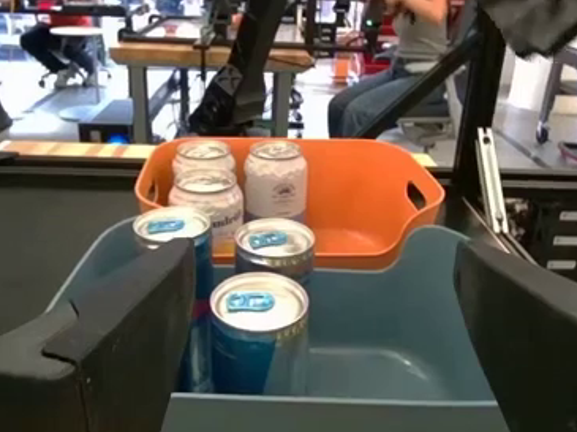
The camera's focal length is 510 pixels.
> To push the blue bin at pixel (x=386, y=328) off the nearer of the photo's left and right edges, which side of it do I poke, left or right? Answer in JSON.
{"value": "left"}
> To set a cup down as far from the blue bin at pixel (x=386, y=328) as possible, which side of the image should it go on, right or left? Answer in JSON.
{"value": "left"}
